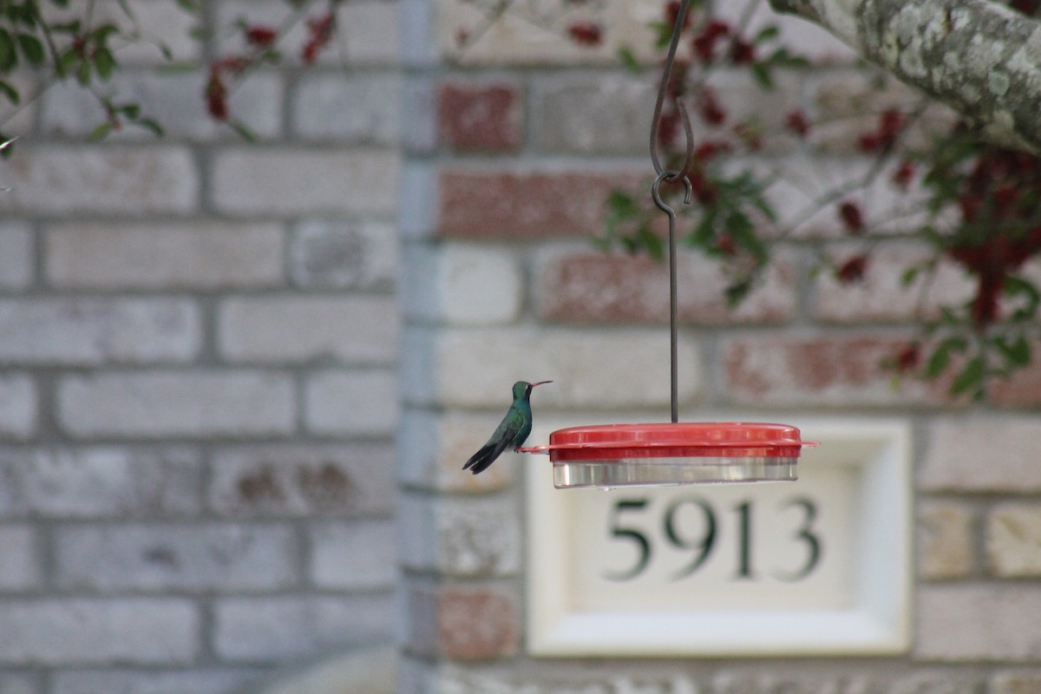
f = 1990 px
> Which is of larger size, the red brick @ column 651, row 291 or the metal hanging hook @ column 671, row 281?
When the red brick @ column 651, row 291 is compared to the metal hanging hook @ column 671, row 281, the one with the greater longest dimension is the red brick.
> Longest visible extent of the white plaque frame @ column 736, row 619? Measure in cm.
Judging from the image, the white plaque frame @ column 736, row 619 is about 33 centimeters long.
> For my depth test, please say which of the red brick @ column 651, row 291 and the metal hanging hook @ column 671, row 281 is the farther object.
Of the red brick @ column 651, row 291 and the metal hanging hook @ column 671, row 281, the more distant from the viewpoint is the red brick.
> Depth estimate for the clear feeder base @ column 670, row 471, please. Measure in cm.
The range from the camera to the clear feeder base @ column 670, row 471 is 111 centimeters.
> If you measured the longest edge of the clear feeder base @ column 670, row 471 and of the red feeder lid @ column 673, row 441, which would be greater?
Of the clear feeder base @ column 670, row 471 and the red feeder lid @ column 673, row 441, the one you would call bigger is the red feeder lid.
